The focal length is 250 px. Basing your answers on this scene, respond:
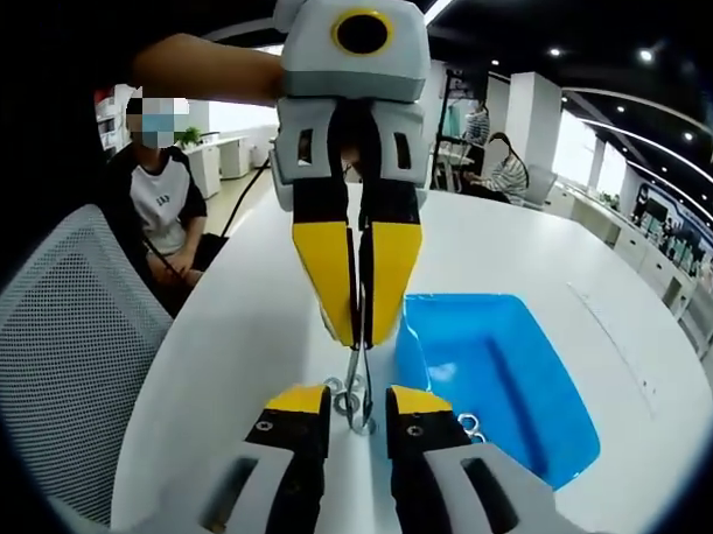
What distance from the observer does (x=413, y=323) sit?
19.5cm

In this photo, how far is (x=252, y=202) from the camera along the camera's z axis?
260.3cm

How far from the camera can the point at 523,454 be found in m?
0.11

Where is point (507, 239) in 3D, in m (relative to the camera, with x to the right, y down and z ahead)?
(0.309, -0.059, 0.438)

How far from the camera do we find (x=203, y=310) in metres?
0.22

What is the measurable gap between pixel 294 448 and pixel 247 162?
15.041ft

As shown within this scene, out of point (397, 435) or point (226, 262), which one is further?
point (226, 262)

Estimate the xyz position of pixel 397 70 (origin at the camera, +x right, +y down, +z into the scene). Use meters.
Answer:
(0.020, -0.102, 0.096)

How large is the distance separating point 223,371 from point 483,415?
0.696 ft

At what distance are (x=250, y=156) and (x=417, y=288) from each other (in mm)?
4547

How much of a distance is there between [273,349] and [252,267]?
5.37 inches

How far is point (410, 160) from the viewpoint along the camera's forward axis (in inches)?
4.23

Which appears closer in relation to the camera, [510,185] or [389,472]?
[389,472]

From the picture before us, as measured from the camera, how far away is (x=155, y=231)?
1.903ft

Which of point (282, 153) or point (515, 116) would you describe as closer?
point (282, 153)

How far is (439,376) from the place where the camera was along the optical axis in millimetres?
181

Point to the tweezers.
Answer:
(354, 371)

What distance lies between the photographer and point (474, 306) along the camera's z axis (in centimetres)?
19.5
